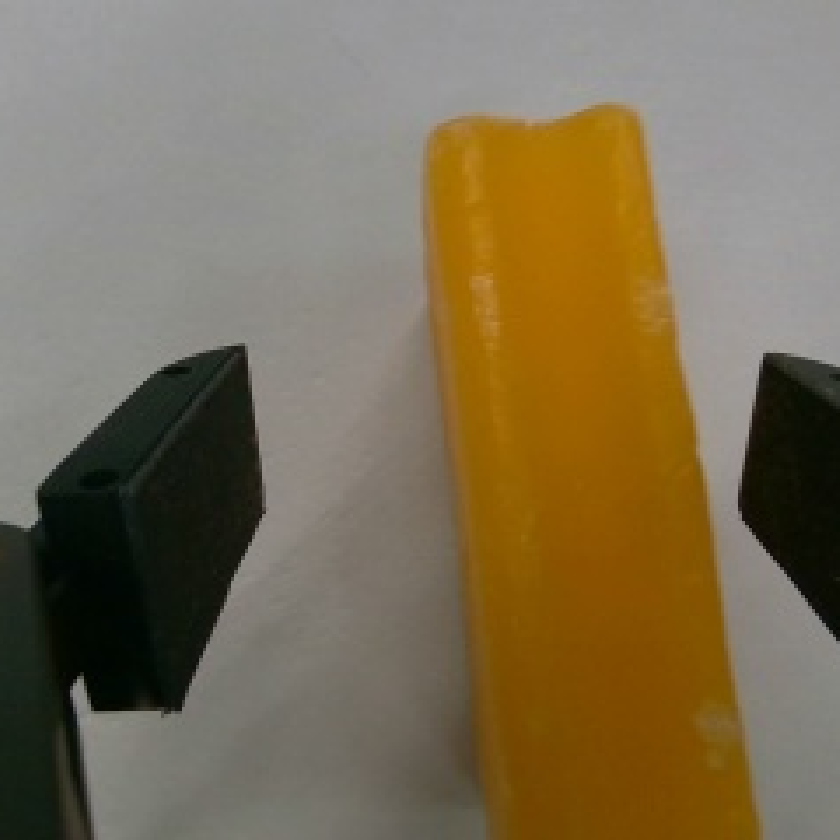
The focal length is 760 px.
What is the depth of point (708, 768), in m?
0.089
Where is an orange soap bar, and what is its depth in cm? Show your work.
Position in the image: (607, 715)
Edges: (460, 500), (698, 462)
Apparent size = √((698 − 460)² + (500 − 462)²) = 241 px
Actual size ≈ 3.1 cm
Distance = focal length × actual size / apparent size = 760 × 3.1 / 241 = 9.8 cm
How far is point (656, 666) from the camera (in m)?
0.091
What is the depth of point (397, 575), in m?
0.155
